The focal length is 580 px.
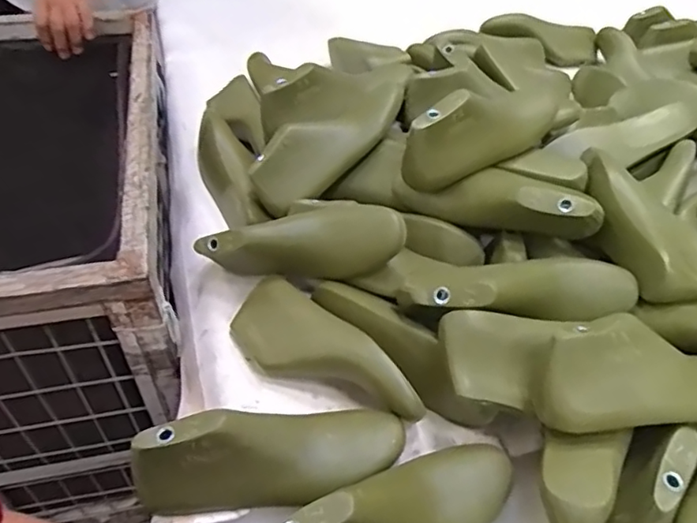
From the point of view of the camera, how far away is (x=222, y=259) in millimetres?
685

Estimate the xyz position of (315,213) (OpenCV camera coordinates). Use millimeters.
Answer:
(-38, -55, 665)

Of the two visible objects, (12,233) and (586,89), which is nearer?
(586,89)

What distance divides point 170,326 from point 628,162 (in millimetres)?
648

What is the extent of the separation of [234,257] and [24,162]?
726mm

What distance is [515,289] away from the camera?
0.58 metres

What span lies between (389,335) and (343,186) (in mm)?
257

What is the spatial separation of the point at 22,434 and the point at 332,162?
0.54 metres

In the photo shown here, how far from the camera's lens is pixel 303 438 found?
531 mm

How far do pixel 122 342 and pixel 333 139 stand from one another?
0.36 metres

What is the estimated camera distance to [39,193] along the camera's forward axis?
1.21 metres

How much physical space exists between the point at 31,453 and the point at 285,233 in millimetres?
494

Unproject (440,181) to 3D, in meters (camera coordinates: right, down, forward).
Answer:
(0.108, -0.094, 0.683)

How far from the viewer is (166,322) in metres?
0.66

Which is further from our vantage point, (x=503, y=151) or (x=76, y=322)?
(x=503, y=151)

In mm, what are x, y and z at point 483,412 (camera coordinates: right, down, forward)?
(135, 151, 578)

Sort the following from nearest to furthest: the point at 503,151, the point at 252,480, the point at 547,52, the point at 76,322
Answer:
1. the point at 252,480
2. the point at 76,322
3. the point at 503,151
4. the point at 547,52

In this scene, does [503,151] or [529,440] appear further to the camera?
[503,151]

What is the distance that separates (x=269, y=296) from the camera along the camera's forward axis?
66.0cm

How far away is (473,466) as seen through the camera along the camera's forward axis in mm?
527

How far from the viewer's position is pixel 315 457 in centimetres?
52.3

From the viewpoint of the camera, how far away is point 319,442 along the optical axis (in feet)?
1.75

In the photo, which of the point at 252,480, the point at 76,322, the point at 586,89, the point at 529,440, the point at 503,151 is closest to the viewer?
the point at 252,480
